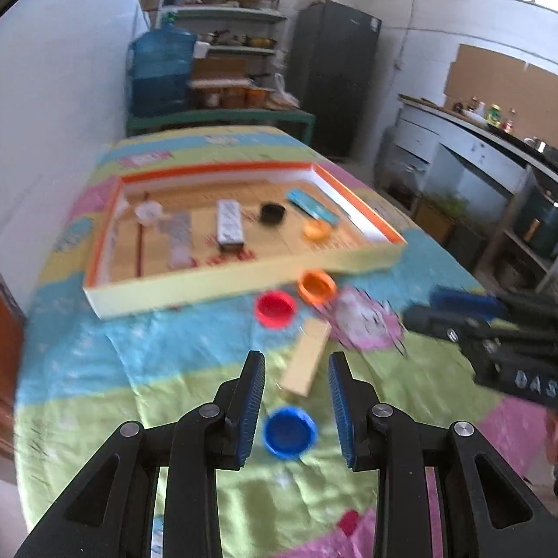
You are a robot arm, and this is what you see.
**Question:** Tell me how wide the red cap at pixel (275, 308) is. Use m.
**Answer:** 0.032m.

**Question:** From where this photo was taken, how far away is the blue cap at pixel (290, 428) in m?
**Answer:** 0.148m.

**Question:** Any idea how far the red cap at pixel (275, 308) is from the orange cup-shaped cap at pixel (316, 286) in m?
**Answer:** 0.045m.

